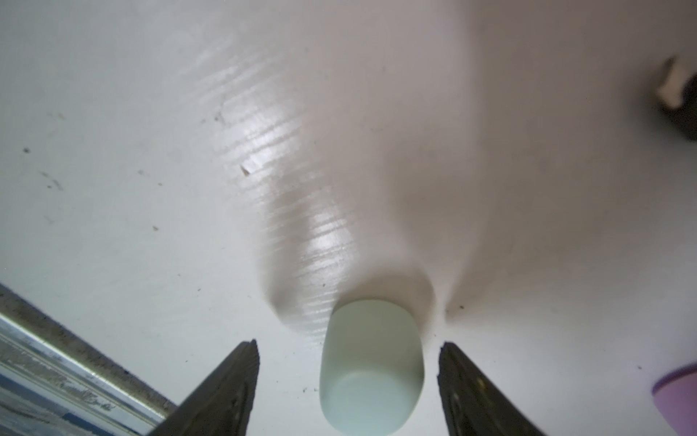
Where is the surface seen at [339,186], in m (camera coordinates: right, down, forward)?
(-0.002, -0.009, 0.077)

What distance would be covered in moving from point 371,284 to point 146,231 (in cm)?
8.6

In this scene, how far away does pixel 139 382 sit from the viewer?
148 mm

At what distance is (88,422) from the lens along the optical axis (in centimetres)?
17.5

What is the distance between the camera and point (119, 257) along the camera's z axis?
0.316 feet

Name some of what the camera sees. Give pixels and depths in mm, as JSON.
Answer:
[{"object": "mint-green headset case", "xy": [371, 362], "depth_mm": 84}]

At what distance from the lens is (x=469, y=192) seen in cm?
7.5

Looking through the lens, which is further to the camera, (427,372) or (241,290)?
(427,372)

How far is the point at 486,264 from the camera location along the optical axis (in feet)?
0.292

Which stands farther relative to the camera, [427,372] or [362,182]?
[427,372]

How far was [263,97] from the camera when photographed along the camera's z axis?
65mm

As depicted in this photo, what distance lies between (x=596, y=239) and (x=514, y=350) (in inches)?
2.36

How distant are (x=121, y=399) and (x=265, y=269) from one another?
0.506 ft

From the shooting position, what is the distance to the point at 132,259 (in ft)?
0.316

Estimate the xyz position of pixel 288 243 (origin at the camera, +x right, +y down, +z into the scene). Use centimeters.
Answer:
(-2.2, 0.9, 8.9)

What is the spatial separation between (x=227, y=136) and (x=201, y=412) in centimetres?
7.0

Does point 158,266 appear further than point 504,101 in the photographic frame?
Yes

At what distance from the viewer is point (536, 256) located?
0.086m
